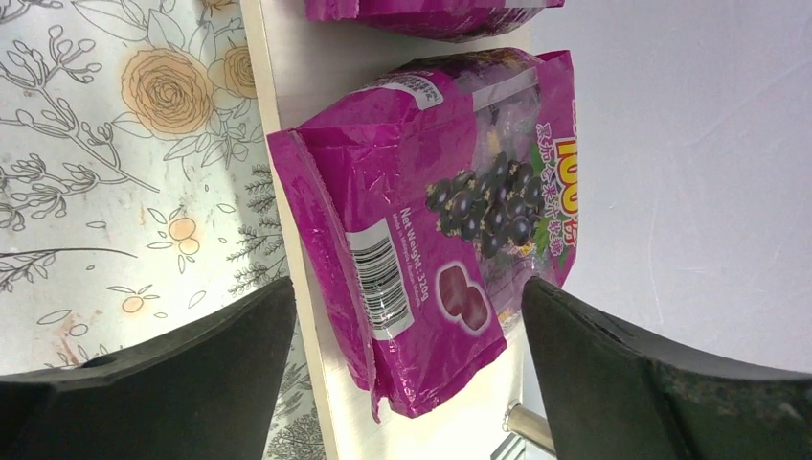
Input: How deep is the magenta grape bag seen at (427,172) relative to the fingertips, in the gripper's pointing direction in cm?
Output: It's 3.1 centimetres.
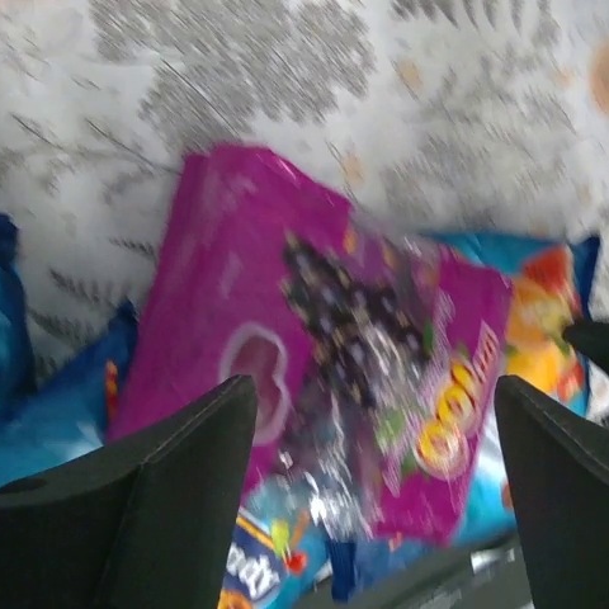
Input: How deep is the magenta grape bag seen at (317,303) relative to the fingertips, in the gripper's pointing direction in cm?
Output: It's 5.4 centimetres.
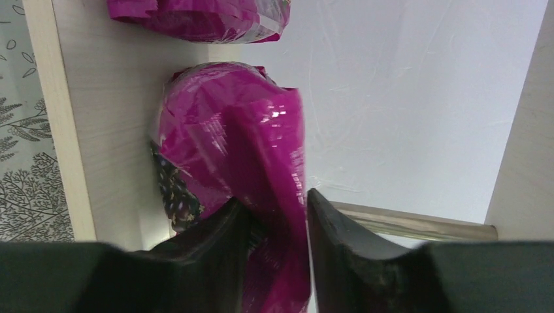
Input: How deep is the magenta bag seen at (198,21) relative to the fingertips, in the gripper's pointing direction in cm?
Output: It's 6.4 centimetres.
